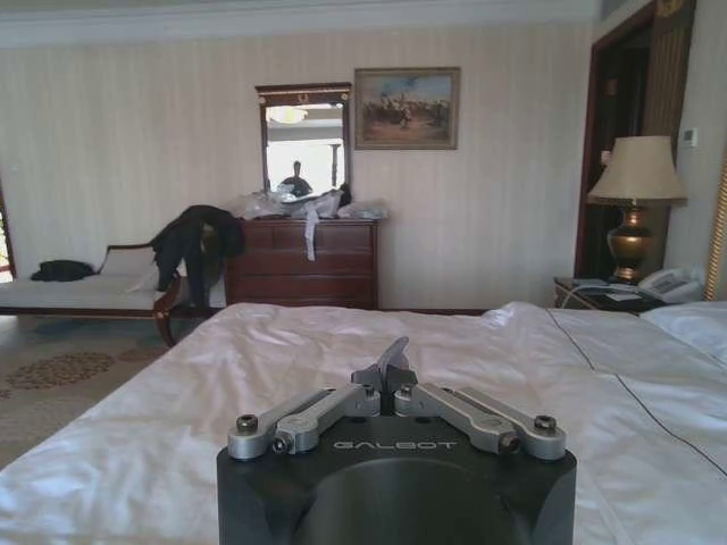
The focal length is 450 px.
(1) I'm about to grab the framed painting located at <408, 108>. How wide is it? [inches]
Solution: 31.8 in
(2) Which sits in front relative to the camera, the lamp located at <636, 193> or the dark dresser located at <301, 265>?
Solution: The lamp
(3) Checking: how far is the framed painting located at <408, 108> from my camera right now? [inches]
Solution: 137.2 in
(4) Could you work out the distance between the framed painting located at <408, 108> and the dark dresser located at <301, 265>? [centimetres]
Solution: 149.2 cm
